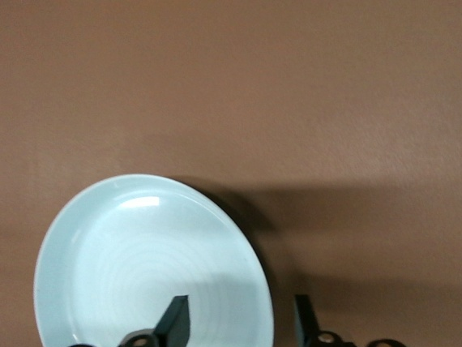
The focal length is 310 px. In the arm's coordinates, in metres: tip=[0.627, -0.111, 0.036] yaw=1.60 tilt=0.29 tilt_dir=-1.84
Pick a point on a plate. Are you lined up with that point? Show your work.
Plate: at (146, 276)
Spot straight below the gripper: (262, 284)
Error right in the image ≈ -0.091 m
Error up in the image ≈ -0.001 m
Image right, in the arm's axes = (cos(yaw), sin(yaw)) = (cos(1.60), sin(1.60)) = (-0.029, 1.000)
Image up, in the arm's axes = (-sin(yaw), cos(yaw)) = (-1.000, -0.029)
Move = error right × image right + error up × image up = -0.091 × (-0.029, 1.000) + (-0.001) × (-1.000, -0.029) = (0.004, -0.091) m
Goal = tip + move = (0.627, -0.111) + (0.004, -0.091) = (0.631, -0.202) m
Length of the move = √(0.004² + (-0.091)²) = 0.091 m
Lined up (within 0.02 m)? 0.091 ≥ 0.02, so no
